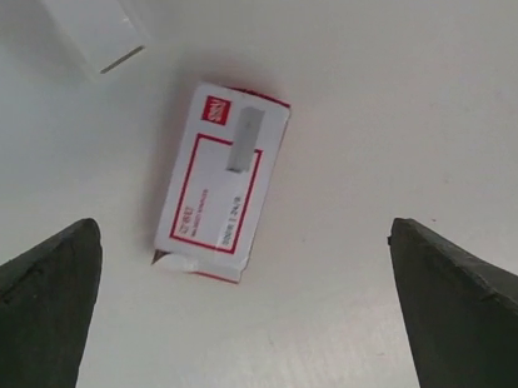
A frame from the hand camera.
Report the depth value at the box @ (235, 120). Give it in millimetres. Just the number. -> 213
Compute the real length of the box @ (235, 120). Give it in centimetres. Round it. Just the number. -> 8
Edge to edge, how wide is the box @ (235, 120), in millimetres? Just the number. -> 38
